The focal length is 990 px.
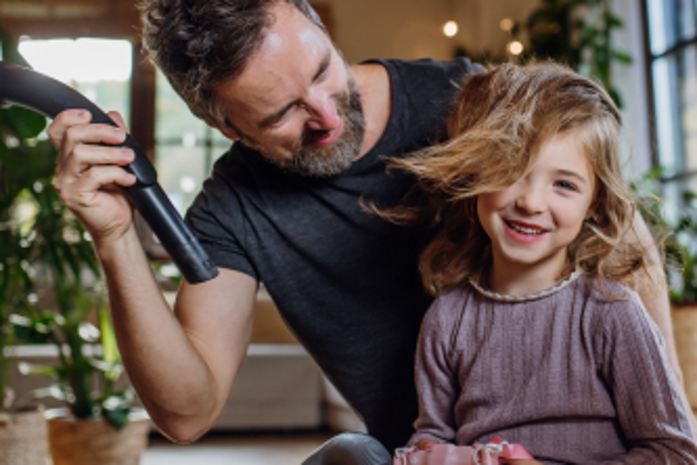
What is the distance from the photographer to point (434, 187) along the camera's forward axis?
123cm

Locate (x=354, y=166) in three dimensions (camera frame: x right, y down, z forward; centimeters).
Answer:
(1, -9, 140)

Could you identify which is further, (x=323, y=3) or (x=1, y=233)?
(x=323, y=3)

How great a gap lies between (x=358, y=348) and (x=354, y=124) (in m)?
0.31

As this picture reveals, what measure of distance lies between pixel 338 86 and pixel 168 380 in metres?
0.43

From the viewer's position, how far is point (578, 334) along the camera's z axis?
3.53 feet

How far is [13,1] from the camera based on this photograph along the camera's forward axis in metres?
6.24

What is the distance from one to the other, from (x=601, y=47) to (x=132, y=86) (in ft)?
11.0

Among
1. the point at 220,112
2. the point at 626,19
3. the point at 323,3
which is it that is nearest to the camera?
the point at 220,112

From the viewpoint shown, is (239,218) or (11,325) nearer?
(239,218)

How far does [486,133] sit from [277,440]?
152 inches

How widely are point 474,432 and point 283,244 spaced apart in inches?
17.3

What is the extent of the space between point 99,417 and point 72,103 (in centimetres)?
223

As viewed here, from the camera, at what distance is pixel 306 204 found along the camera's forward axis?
1401 mm

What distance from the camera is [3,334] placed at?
2857mm

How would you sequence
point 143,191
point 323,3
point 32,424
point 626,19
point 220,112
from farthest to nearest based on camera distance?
1. point 323,3
2. point 626,19
3. point 32,424
4. point 220,112
5. point 143,191

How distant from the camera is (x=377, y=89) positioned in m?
1.44

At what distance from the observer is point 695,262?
10.2ft

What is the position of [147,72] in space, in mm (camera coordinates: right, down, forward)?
(-1247, -1003, 6312)

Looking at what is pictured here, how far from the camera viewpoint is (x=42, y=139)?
3102mm

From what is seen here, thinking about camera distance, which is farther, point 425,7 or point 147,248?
point 425,7

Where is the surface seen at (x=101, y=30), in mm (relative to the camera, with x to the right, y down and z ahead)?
(-1532, -1264, 6330)

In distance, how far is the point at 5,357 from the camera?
9.60 ft
